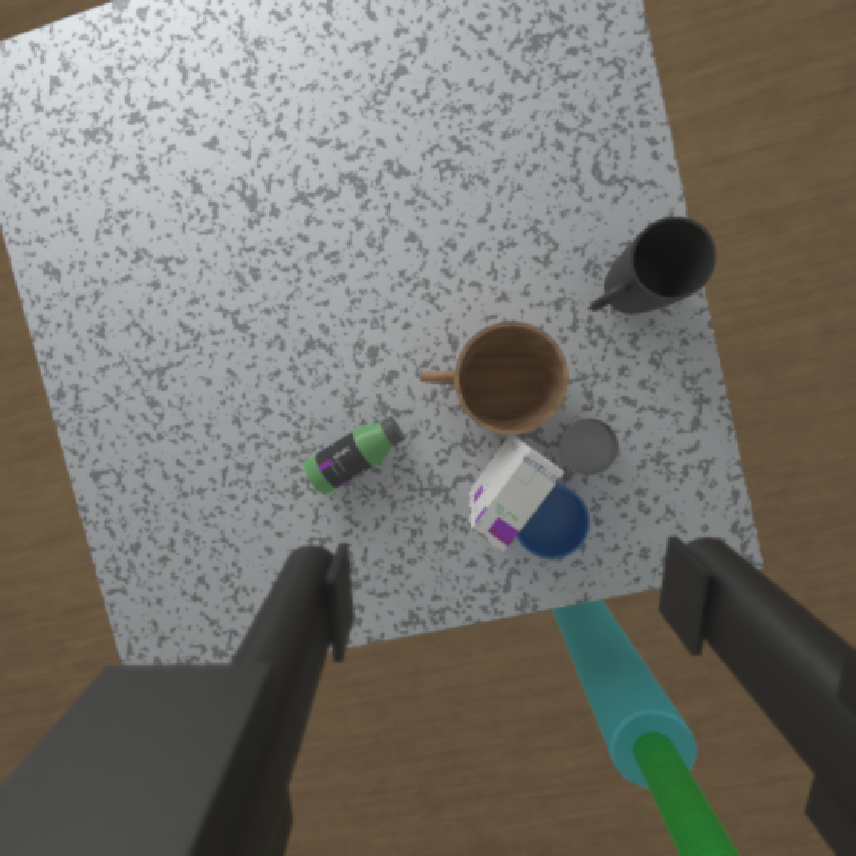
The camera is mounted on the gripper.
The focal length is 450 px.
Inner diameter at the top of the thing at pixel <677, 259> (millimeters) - 65 millimetres
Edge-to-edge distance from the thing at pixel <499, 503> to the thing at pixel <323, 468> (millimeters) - 90 millimetres
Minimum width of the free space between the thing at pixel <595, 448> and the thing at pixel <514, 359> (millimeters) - 37 millimetres
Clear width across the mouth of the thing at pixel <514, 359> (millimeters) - 91 millimetres
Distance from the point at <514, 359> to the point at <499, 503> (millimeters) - 197 millimetres
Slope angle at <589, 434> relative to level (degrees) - 0°
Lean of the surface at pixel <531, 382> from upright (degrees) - 90°
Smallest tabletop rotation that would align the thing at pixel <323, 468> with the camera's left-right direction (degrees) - 31°
